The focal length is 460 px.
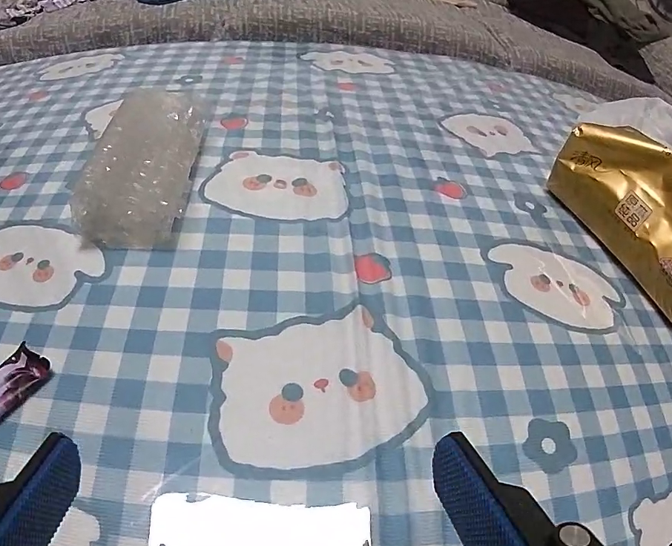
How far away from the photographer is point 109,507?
0.148 m

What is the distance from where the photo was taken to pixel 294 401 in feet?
0.646

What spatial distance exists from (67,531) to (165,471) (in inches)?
1.97

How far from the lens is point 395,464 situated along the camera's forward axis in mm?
182

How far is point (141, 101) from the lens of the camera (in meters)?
0.295

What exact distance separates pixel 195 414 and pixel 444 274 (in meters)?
0.162

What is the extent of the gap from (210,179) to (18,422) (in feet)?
0.664

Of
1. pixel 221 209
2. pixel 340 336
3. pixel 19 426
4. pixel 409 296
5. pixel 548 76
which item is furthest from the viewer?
pixel 548 76

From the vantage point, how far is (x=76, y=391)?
181 mm

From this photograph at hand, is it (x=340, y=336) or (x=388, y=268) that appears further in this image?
(x=388, y=268)

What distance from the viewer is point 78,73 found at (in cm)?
44.2

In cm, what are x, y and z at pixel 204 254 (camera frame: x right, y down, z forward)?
(-7.4, -1.1, 25.3)

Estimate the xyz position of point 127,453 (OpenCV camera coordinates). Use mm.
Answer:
(-86, 75, 166)

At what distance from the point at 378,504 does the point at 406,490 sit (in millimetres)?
14

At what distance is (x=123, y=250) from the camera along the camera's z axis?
9.75 inches

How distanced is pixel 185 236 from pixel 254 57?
1.061 feet

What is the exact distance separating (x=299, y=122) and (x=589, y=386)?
0.297 meters

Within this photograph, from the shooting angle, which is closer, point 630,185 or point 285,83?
point 630,185

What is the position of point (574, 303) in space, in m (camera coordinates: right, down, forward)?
(0.156, 0.016, 0.269)

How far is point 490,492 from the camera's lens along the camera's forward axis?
87 millimetres

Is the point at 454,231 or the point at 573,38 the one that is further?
the point at 573,38

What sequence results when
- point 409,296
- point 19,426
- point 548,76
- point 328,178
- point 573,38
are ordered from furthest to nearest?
1. point 573,38
2. point 548,76
3. point 328,178
4. point 409,296
5. point 19,426

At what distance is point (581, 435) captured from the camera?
0.202m
